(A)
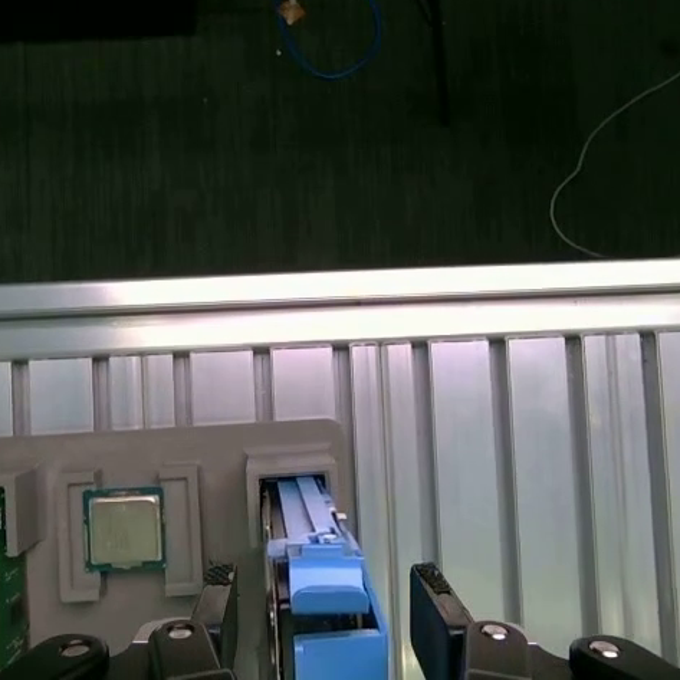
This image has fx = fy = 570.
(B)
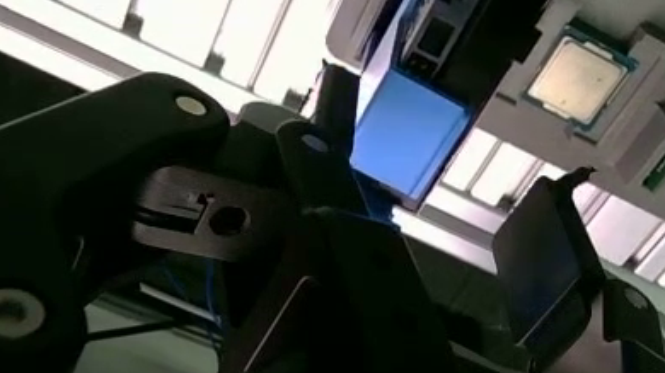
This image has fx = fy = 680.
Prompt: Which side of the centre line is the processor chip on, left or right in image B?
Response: right

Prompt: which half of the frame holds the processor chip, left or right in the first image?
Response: left

